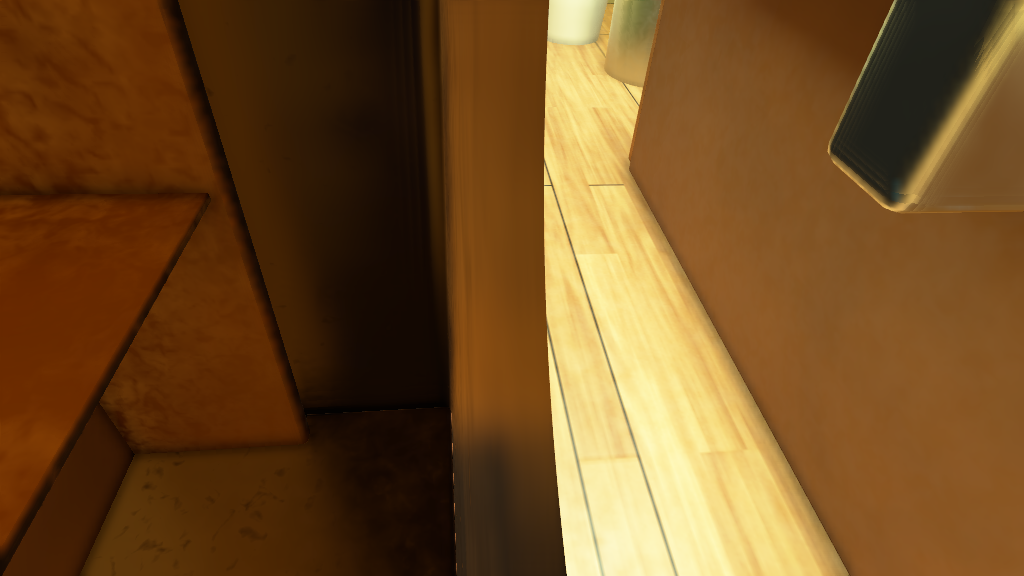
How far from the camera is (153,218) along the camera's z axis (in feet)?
1.945

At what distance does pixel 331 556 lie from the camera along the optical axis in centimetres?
82.4

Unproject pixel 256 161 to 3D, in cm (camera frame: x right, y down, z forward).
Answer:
(-32.7, -16.2, 71.0)

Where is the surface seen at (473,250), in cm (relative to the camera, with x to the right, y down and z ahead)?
(-0.5, -0.5, 6.9)

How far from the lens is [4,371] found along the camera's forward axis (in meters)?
0.430

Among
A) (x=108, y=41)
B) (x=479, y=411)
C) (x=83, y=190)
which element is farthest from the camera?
(x=83, y=190)

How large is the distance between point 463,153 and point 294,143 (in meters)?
0.684

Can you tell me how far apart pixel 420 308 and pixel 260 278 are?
0.252m

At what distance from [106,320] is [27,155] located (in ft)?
0.846

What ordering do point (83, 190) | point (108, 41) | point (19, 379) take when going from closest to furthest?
1. point (19, 379)
2. point (108, 41)
3. point (83, 190)

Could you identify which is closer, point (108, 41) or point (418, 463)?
point (108, 41)

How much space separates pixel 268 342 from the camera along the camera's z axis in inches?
31.44

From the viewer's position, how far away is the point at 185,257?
689 millimetres

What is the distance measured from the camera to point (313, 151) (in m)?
0.710

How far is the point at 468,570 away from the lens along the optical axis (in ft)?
0.461

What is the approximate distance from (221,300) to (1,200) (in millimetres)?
243

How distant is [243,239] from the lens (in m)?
0.689

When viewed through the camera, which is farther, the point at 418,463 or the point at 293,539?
the point at 418,463

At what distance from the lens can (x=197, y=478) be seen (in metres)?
0.905

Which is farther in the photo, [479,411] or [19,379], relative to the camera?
[19,379]

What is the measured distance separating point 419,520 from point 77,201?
62.5 cm

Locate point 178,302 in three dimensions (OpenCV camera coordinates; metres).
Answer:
(-0.441, 0.019, 0.734)

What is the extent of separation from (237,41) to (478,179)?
68.9cm
